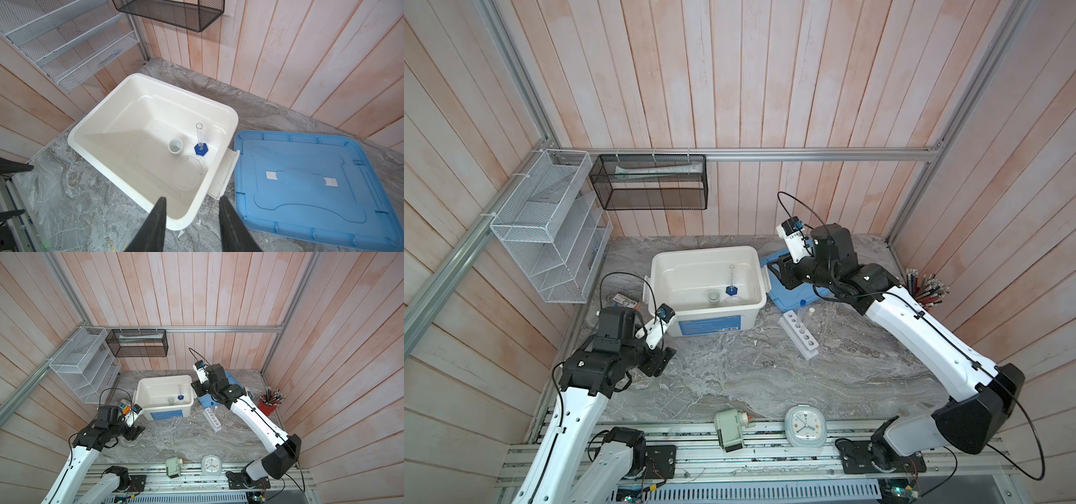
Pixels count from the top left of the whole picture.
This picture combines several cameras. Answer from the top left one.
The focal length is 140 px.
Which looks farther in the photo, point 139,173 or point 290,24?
point 139,173

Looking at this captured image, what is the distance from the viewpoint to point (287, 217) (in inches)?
12.97

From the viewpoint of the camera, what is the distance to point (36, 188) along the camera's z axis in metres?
0.445

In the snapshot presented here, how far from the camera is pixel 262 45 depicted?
409 mm

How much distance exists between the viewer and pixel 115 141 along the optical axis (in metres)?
0.422

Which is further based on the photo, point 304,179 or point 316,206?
point 304,179

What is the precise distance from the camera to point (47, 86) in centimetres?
51.4

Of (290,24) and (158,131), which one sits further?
(158,131)

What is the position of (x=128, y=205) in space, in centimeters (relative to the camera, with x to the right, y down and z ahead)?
(-17.4, 21.4, 38.8)

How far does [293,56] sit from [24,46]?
765 mm

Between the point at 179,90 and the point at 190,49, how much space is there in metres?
0.309

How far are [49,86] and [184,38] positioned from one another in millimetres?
527

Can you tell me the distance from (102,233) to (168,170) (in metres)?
0.215

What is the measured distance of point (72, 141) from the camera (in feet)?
1.008

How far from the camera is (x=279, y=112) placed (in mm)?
482

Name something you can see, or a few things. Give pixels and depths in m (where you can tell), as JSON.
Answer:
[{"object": "clear round dish", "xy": [186, 173]}, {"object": "blue lid", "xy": [306, 174], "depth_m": 0.370}, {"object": "blue-based cylinder", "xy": [200, 141], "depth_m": 0.396}]

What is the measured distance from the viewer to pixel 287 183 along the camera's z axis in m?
0.364

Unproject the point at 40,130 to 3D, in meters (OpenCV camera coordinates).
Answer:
(-0.594, 0.028, 0.554)
